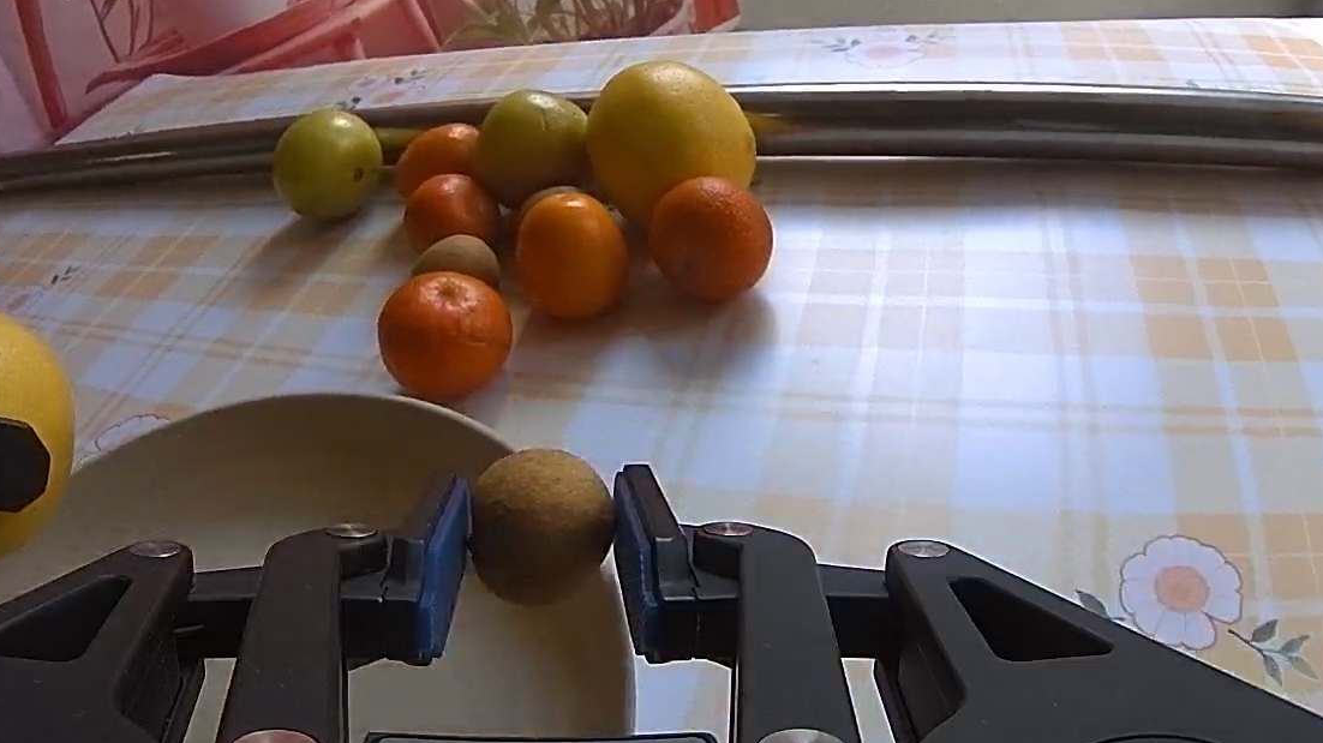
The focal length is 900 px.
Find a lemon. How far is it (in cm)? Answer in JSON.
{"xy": [664, 126], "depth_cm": 28.5}
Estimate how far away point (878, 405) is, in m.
0.223
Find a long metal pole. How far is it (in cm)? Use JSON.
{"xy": [1285, 120], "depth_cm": 23.4}
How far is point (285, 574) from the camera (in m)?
0.086
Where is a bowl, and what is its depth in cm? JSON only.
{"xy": [237, 478], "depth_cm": 23.9}
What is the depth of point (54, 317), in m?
0.380
